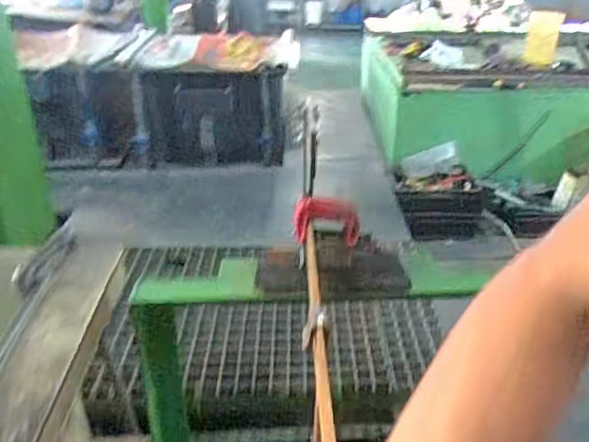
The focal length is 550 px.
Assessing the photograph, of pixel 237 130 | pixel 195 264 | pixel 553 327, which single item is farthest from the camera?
pixel 237 130

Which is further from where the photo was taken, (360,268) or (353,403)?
(353,403)

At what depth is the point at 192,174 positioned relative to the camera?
2448mm

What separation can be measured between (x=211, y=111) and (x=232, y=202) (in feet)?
1.376

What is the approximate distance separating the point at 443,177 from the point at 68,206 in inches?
59.47

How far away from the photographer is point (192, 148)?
2.421 meters

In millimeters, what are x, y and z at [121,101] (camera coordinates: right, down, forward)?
(-693, -479, 2263)

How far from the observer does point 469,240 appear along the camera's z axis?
2216 millimetres

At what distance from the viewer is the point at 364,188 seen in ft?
7.261

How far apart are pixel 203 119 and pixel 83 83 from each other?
0.484 m

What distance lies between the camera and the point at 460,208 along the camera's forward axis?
88.34 inches

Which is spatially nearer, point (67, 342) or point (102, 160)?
point (67, 342)

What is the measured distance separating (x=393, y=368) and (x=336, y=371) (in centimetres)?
13.4

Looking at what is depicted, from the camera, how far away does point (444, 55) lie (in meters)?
2.434

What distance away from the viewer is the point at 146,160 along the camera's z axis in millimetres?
2366

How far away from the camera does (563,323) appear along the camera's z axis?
0.936ft

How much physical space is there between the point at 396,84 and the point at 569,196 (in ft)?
2.889

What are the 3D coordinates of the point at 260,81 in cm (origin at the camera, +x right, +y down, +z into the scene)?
(-14.6, -60.3, 239.6)

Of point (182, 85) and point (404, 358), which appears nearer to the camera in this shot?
point (404, 358)

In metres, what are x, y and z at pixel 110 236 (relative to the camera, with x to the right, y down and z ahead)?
(-0.709, 0.058, 2.176)

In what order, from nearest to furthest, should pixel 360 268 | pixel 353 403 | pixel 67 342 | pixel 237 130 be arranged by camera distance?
pixel 67 342 < pixel 360 268 < pixel 353 403 < pixel 237 130

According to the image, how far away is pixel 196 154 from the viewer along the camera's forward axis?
8.000 ft

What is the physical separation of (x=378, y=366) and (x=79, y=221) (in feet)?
4.337
